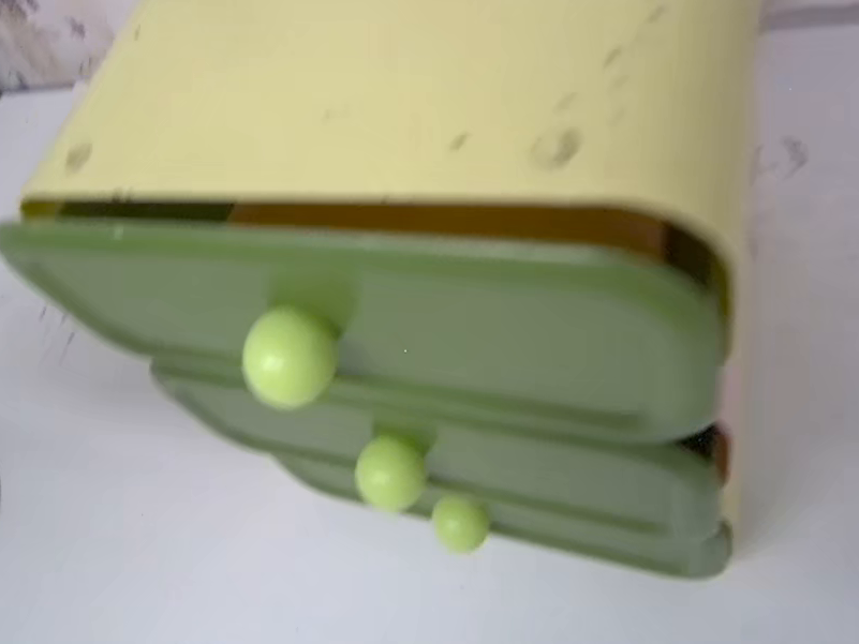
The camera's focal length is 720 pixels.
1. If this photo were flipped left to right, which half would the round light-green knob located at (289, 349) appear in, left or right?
right
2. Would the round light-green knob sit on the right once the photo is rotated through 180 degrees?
yes
